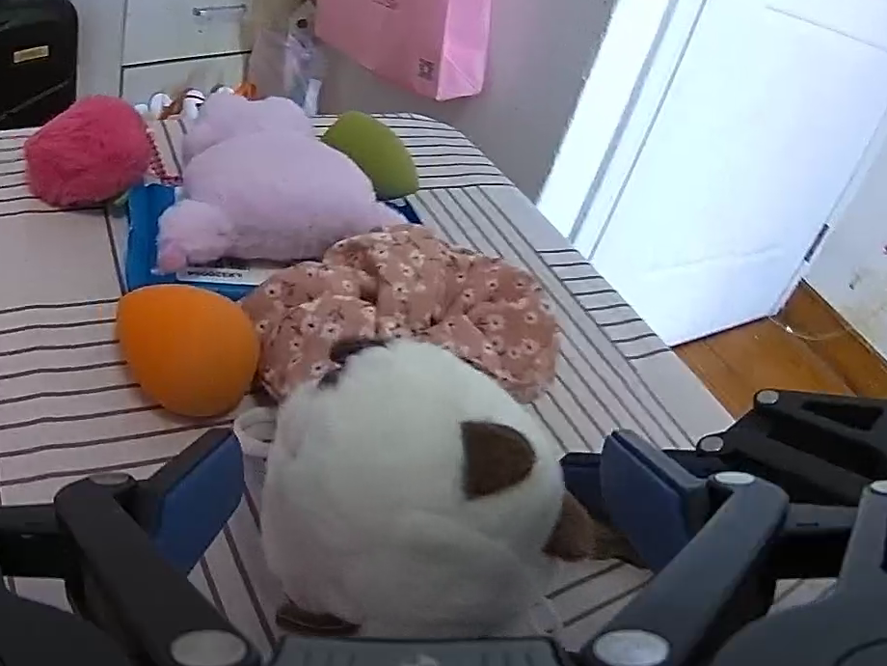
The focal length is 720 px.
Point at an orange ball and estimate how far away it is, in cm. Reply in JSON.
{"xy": [188, 343], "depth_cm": 21.2}
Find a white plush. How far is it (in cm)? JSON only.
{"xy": [375, 539], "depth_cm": 14.5}
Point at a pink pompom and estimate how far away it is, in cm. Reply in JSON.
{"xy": [92, 151], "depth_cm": 27.4}
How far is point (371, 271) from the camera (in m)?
0.249
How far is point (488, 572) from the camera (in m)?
0.149
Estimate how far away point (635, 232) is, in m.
1.058
